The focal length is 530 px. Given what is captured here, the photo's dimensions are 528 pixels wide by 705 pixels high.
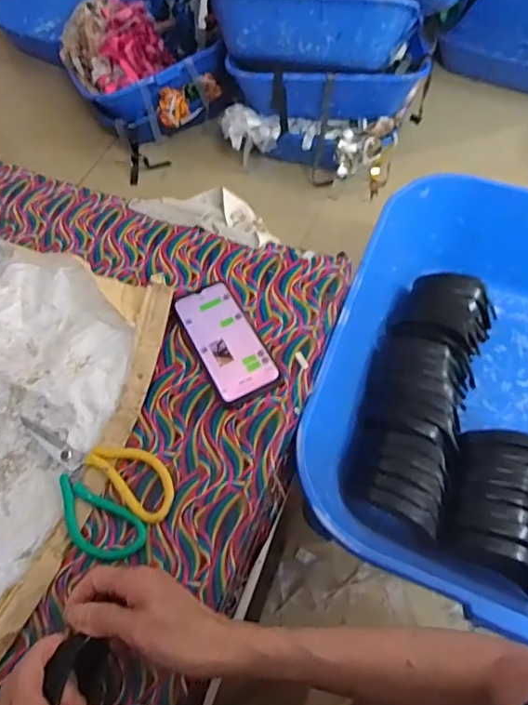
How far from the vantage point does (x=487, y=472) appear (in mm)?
702

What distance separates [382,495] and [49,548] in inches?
15.78

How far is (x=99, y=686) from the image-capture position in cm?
48.1

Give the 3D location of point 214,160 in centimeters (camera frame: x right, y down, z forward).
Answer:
(-18.5, -71.7, 191.2)

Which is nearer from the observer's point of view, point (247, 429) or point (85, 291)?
point (247, 429)

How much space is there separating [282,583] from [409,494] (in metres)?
0.588

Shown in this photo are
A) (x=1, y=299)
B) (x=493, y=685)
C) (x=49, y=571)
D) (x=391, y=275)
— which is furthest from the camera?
(x=391, y=275)

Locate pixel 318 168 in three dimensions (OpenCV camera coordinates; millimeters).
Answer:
(174, -587, 1649)

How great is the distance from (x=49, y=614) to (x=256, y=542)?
0.213 metres

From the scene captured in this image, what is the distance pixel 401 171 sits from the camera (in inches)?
72.82

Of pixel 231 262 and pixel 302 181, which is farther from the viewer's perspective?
pixel 302 181

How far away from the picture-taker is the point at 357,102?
1.560 meters

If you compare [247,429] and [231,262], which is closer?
[247,429]

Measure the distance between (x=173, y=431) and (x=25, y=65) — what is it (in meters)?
2.446

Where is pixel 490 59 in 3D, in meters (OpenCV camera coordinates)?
(0.813, -1.054, 1.848)

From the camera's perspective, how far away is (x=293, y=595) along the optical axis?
3.786ft

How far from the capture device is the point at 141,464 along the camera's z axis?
56.6 centimetres

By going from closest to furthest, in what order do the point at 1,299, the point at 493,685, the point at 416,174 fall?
the point at 493,685
the point at 1,299
the point at 416,174

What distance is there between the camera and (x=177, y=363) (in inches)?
24.54

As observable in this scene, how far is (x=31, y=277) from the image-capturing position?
67.6 centimetres

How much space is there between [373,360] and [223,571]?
41.2 cm

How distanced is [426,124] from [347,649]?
179.7 cm

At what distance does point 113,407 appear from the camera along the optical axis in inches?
23.24
